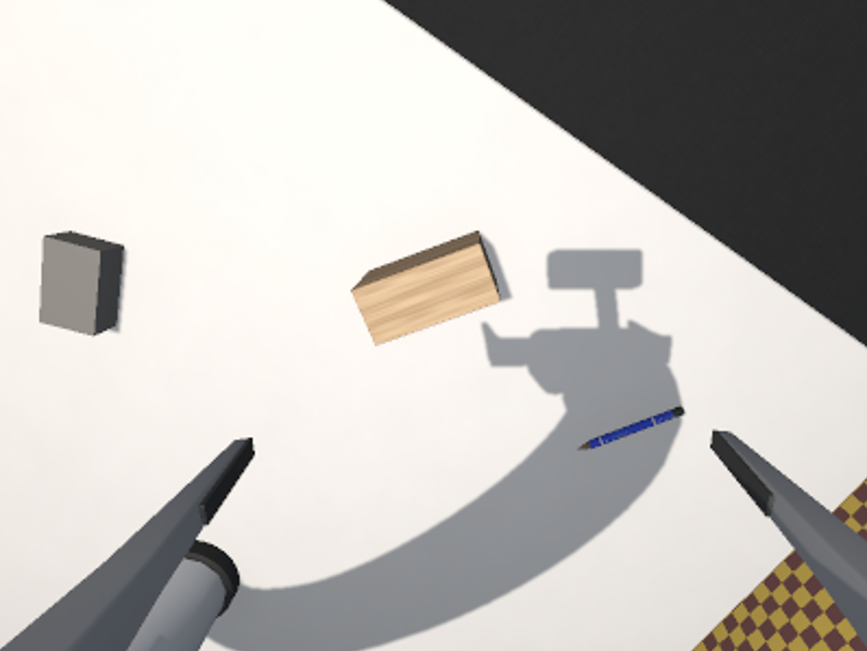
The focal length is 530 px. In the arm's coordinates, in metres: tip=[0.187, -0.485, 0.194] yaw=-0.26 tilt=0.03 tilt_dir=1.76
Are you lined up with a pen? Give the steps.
Pen: pixel (635, 427)
Going straight down, the gripper lands at: (475, 248)
Gap right in the picture: about 0.145 m
Gap up in the picture: about -0.181 m
Picture right, in the arm's axes = (cos(yaw), sin(yaw)) = (cos(-0.26), sin(-0.26)) = (0.966, -0.257)
Picture up, in the arm's axes = (-sin(yaw), cos(yaw)) = (0.257, 0.966)
Move = gap right * picture right + gap up * picture up = 0.145 * (0.966, -0.257) + (-0.181) * (0.257, 0.966) = (0.094, -0.212) m
Target = tip + move = (0.187, -0.485) + (0.094, -0.212) = (0.281, -0.697) m
Length of the move = sqrt(0.094^2 + (-0.212)^2) = 0.232 m
Lined up (within 0.02 m)? 0.232 >= 0.02, so no
